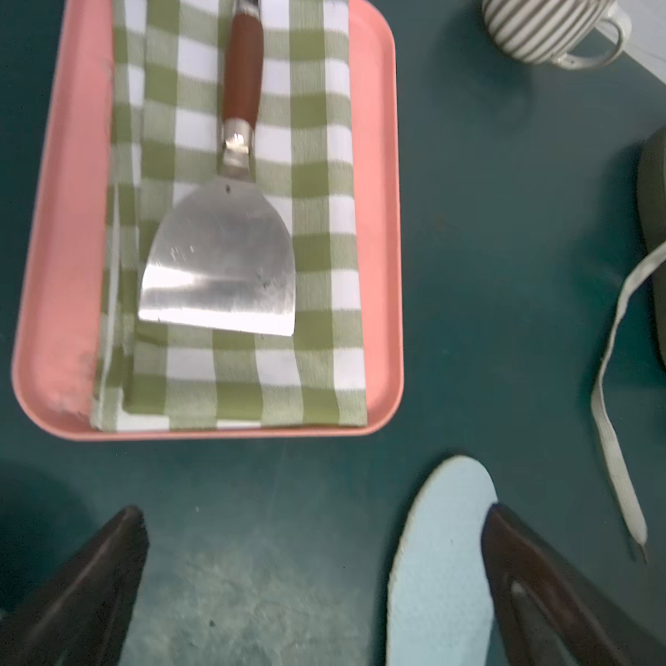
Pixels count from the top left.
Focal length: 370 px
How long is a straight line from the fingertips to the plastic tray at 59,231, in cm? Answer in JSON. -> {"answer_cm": 20.3}
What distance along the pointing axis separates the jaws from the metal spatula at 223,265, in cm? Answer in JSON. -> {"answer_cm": 13.9}
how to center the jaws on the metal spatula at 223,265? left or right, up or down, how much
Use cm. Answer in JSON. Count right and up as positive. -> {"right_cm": -5.0, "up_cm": 2.0}
